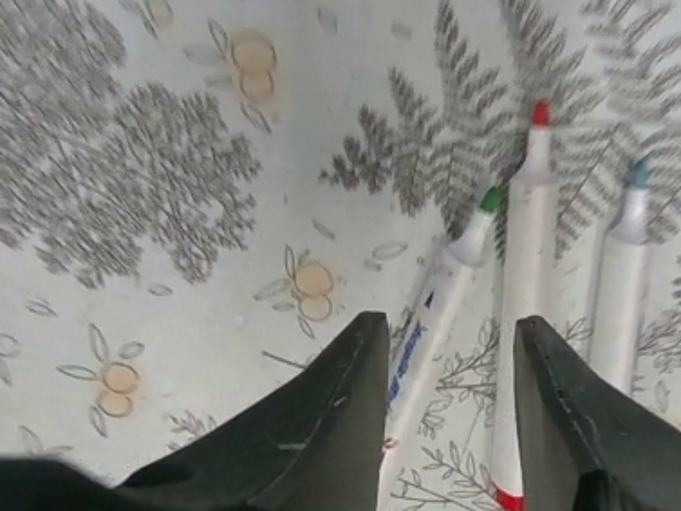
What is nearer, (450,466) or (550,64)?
(550,64)

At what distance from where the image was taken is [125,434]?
0.754 feet

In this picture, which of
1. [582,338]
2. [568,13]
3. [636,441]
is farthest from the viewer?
[582,338]

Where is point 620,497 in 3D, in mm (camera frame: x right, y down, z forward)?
(23, 20, 62)

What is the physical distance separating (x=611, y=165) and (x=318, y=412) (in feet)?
0.423

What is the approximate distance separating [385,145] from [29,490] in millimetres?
170

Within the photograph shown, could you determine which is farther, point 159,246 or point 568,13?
point 159,246

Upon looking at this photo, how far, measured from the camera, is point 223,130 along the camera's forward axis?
20.4 centimetres

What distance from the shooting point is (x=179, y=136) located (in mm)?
206

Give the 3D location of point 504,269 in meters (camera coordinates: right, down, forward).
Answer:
(0.043, 0.004, 0.200)

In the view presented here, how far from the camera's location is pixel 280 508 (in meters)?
0.064

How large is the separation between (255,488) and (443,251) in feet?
0.453

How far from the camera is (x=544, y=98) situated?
192 mm

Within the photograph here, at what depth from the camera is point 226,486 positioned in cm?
7.3

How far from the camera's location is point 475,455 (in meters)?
0.219

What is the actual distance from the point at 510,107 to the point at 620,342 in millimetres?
67

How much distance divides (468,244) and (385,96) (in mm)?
43

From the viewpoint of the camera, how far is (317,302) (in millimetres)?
213

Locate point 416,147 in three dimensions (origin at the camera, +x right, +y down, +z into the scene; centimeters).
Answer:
(2.0, -2.8, 19.9)

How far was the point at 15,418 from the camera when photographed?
232 millimetres

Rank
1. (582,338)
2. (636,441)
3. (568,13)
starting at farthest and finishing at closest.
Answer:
(582,338) → (568,13) → (636,441)

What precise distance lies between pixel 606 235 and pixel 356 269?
0.219 ft

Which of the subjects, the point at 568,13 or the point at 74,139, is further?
the point at 74,139
